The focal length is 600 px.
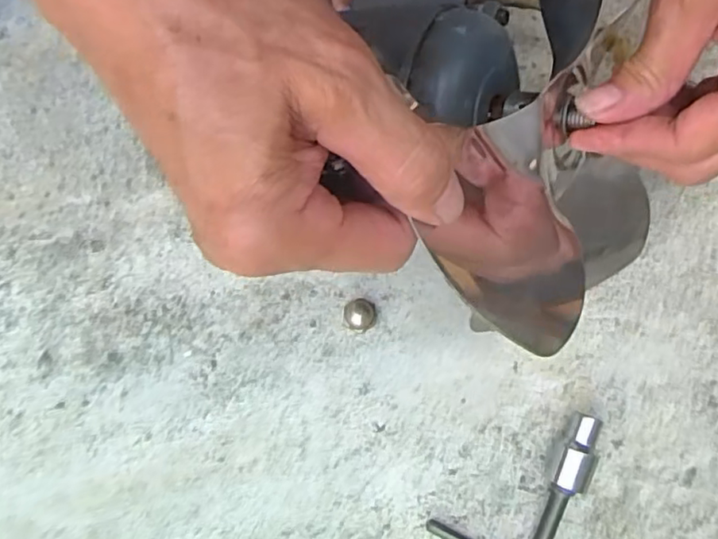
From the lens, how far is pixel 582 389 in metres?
0.345

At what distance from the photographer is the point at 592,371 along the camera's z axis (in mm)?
348

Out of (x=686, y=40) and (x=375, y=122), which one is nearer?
(x=375, y=122)

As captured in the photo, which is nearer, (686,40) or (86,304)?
(686,40)

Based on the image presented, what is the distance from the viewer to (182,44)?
0.155 metres

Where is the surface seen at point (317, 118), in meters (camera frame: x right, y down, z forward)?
(-0.012, -0.042, 0.169)

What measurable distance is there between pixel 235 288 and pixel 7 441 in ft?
0.495

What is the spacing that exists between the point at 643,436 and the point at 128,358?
30.1 cm

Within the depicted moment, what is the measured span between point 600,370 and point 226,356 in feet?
0.724

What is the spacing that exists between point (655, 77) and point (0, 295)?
0.372 m

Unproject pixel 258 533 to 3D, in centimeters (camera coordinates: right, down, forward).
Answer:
(-5.5, 14.5, 33.2)

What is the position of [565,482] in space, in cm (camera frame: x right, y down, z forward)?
(11.0, 11.3, 31.6)

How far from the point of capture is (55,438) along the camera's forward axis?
1.138ft

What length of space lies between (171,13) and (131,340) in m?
0.251

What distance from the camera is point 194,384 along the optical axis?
0.356 metres

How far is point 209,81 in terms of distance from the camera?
15.8 cm

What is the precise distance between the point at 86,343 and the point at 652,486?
335mm

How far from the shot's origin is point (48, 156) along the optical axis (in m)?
0.396

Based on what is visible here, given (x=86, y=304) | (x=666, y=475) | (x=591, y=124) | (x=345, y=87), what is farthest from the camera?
(x=86, y=304)

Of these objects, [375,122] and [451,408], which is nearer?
[375,122]

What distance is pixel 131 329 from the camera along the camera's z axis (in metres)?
0.365

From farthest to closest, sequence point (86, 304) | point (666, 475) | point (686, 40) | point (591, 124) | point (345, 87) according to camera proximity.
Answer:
point (86, 304)
point (666, 475)
point (591, 124)
point (686, 40)
point (345, 87)

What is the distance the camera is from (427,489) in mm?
334
